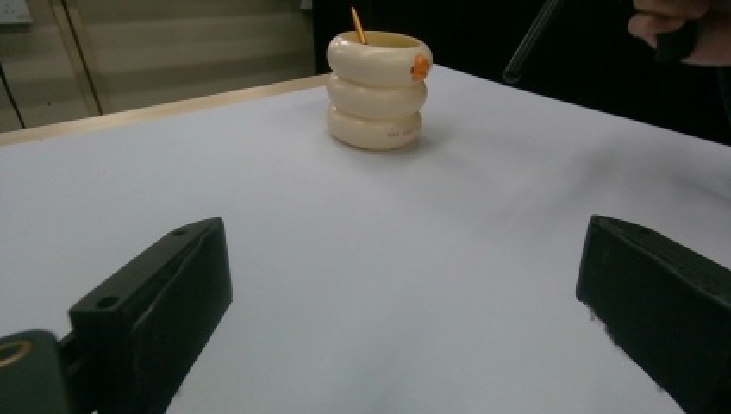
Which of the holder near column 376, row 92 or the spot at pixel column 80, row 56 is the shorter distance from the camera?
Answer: the holder near column 376, row 92
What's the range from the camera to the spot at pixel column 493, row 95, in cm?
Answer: ~57.4 centimeters
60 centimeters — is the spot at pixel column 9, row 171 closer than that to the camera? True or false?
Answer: true
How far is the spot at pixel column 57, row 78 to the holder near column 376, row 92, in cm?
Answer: ~131.1 centimeters
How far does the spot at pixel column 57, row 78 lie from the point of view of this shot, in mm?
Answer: ~1165 millimeters
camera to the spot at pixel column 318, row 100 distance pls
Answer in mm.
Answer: ~491 millimeters
